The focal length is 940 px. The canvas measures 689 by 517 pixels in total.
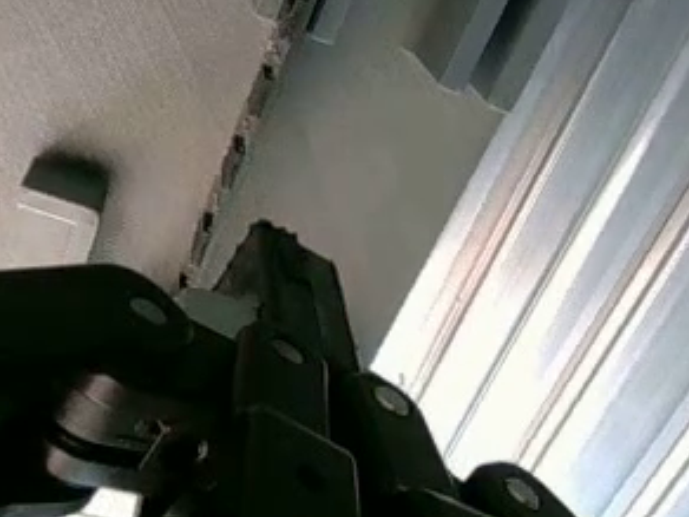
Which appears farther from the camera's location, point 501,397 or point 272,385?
point 501,397

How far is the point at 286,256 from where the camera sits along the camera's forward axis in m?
0.155

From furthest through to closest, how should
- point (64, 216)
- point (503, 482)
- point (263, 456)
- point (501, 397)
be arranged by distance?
point (501, 397) > point (64, 216) > point (503, 482) > point (263, 456)

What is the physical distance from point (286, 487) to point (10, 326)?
3.5cm

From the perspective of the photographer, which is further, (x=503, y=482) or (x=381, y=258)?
(x=381, y=258)

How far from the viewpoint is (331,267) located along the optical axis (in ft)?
0.536

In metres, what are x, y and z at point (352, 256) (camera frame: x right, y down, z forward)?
(0.001, 0.000, 0.216)

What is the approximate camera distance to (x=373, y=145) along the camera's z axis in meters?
0.205

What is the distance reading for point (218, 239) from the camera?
0.207 m

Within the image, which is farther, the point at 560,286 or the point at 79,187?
the point at 560,286

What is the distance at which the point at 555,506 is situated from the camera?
0.128 meters

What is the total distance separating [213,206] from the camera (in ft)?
0.654

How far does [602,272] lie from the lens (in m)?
0.231

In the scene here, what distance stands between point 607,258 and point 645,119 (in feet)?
0.109

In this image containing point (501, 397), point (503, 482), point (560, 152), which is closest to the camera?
point (503, 482)

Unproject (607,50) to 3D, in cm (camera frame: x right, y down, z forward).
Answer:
(5.4, -4.2, 20.8)

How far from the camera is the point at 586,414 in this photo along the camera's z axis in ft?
0.818

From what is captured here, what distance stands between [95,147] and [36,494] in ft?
0.351

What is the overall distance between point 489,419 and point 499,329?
0.089 ft

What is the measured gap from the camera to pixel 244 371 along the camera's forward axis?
0.116 meters

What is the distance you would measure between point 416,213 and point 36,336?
0.125m

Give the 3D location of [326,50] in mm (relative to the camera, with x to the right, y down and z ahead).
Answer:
(-4, -42, 195)
